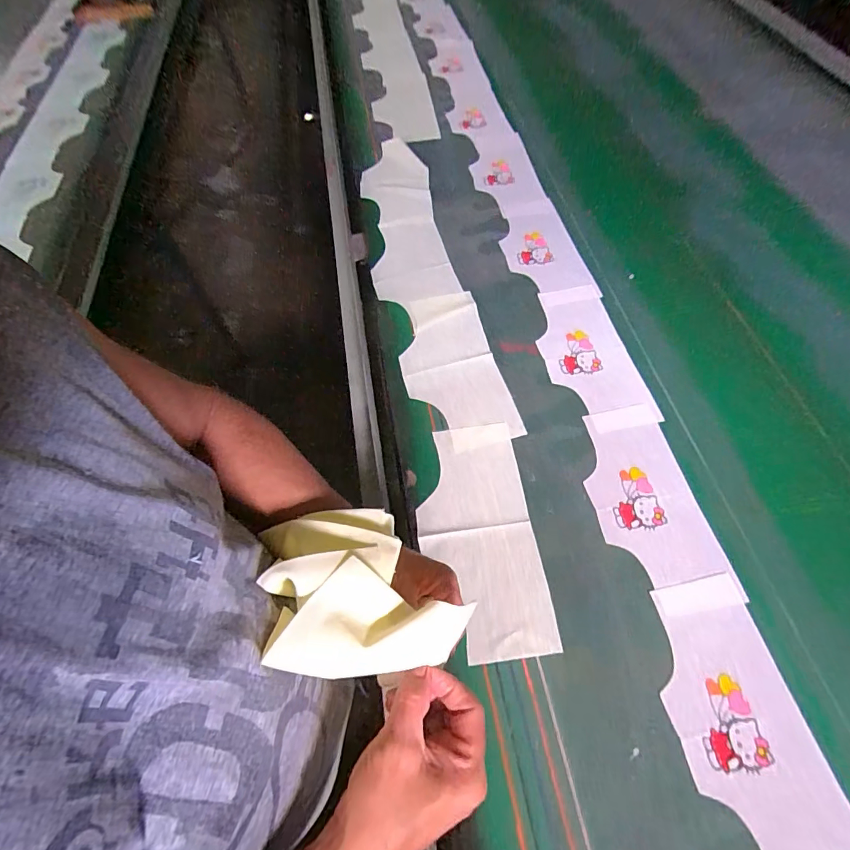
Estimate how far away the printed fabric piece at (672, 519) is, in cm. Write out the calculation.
Edge pixels: (586, 417), (745, 601)
Actual span ≈ 32.4 cm
Apparent span = √((745 - 586)² + (601 - 417)²) = 243 px
Focal length ≈ 430 px
Distance = focal length · actual span / apparent span = 430 · 32.4 / 243 = 57.3 cm
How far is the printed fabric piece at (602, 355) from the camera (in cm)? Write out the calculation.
Edge pixels: (571, 300), (639, 424)
Actual span ≈ 22.7 cm
Apparent span = √((639 - 571)² + (424 - 300)²) = 141 px
Distance = focal length · actual span / apparent span = 430 · 22.7 / 141 = 69.2 cm
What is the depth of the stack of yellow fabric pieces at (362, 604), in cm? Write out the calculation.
Edge pixels: (279, 611), (474, 610)
Actual span ≈ 15.8 cm
Apparent span = √((474 - 279)² + (611 - 610)²) = 195 px
Distance = focal length · actual span / apparent span = 430 · 15.8 / 195 = 34.8 cm
